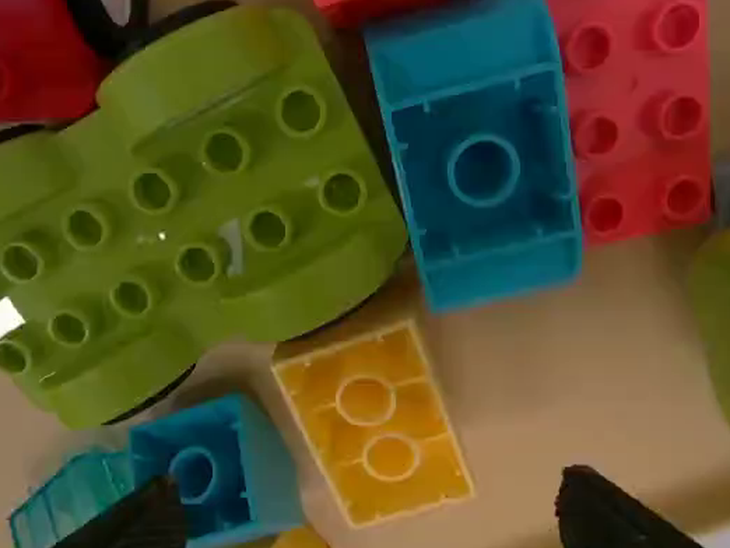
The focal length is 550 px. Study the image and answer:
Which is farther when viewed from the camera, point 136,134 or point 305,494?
point 305,494

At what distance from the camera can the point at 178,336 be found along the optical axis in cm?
11.7

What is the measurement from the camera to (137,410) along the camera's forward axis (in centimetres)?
12.3

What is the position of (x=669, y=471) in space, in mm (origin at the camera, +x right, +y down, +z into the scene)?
(86, 56, 150)

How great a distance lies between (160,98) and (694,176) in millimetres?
106

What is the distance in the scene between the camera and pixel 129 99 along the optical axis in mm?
100

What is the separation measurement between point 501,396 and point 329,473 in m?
0.051

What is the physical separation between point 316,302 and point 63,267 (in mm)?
55

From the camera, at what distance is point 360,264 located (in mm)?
107

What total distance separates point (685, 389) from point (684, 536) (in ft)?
0.291

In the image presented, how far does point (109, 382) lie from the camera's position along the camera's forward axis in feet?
0.373

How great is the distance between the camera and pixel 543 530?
0.518 feet

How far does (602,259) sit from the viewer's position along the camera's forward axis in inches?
5.22

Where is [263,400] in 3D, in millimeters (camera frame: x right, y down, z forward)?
(-28, 35, 147)

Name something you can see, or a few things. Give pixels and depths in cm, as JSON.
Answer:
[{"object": "yellow brick", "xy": [372, 420], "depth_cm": 12.2}, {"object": "red brick", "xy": [631, 94], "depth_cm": 10.8}, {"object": "large blue brick", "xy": [477, 144], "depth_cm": 10.9}, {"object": "small blue brick", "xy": [225, 471], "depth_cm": 13.2}]

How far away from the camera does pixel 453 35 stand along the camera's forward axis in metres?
0.100
